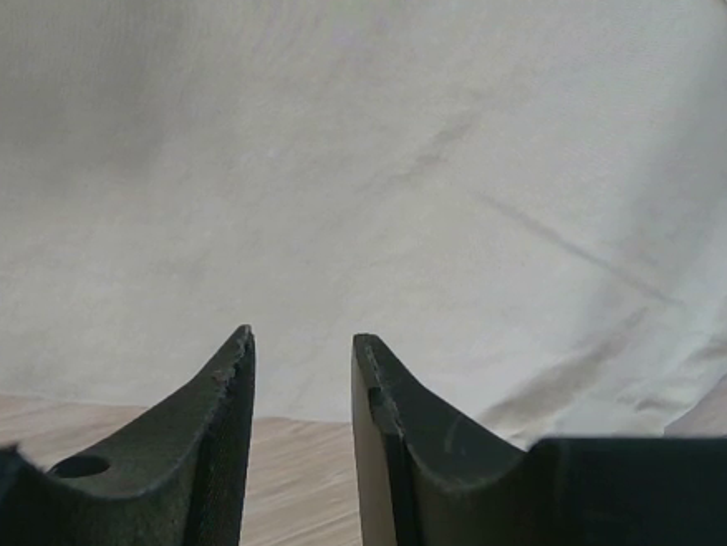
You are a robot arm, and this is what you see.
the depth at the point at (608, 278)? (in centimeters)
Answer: 35.4
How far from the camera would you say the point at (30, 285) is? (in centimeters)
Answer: 18.0
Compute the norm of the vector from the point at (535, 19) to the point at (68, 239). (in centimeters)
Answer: 16.7
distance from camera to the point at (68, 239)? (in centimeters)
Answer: 17.8
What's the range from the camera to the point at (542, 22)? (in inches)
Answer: 8.8
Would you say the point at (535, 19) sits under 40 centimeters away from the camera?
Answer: yes
